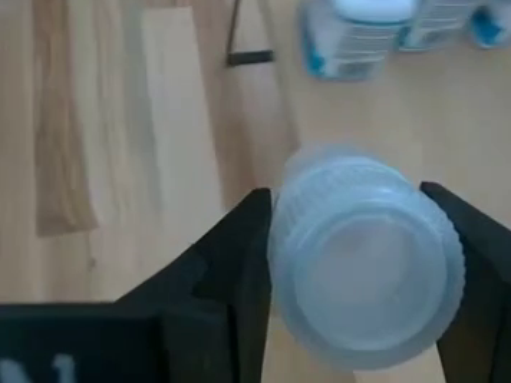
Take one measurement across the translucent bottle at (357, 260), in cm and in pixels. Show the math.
Physical span ≈ 3.2 cm
Edges: (269, 260), (464, 260)
Span in the image = 464 − 269 = 195 px
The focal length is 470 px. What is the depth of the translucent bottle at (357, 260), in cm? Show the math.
Distance from the camera = focal length × physical span / span in the image = 470 × 3.2 / 195 = 7.7 cm
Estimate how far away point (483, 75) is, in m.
0.27
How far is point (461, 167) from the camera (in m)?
0.24
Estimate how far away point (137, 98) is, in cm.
38.0
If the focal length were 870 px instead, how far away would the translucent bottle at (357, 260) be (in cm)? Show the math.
Distance from the camera = focal length × physical span / span in the image = 870 × 3.2 / 195 = 14.3 cm
